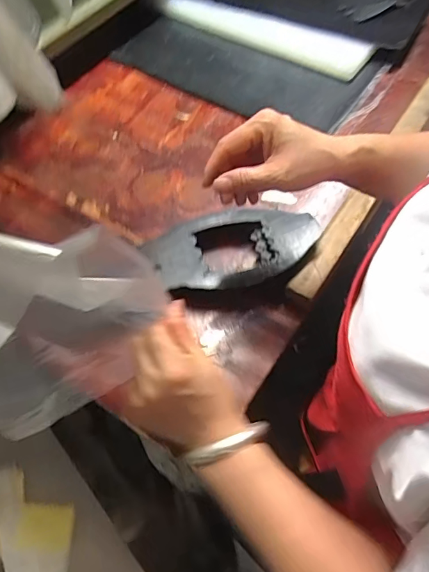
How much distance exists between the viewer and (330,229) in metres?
0.550

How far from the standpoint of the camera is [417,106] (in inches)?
25.00

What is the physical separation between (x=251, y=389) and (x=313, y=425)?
142 mm

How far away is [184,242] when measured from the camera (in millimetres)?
532

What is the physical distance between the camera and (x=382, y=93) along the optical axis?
0.688m

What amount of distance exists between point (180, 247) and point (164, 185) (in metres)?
0.130

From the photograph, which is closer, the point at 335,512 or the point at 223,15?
the point at 335,512

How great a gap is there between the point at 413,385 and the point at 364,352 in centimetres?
4.2

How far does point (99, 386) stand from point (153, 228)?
21.6cm

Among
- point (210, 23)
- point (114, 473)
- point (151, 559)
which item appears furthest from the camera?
point (114, 473)

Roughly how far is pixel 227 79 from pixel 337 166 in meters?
0.420

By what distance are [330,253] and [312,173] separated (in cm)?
15.4

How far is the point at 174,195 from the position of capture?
23.90 inches

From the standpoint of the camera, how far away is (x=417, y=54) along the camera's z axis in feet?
2.409

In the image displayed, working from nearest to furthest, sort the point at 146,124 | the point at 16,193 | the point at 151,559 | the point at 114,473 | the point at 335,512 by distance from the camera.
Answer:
the point at 335,512 → the point at 16,193 → the point at 146,124 → the point at 151,559 → the point at 114,473

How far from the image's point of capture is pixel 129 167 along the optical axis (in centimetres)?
63.1

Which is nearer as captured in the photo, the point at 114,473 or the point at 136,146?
the point at 136,146

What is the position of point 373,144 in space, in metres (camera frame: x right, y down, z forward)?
(0.138, -0.123, 0.395)

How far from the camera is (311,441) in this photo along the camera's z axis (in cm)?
56.5

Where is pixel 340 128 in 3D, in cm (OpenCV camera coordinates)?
(18.5, -23.1, 66.5)

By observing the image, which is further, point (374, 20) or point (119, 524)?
point (119, 524)

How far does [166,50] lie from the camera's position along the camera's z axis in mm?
766

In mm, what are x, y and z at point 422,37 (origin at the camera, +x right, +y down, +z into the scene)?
(347, -415, 758)
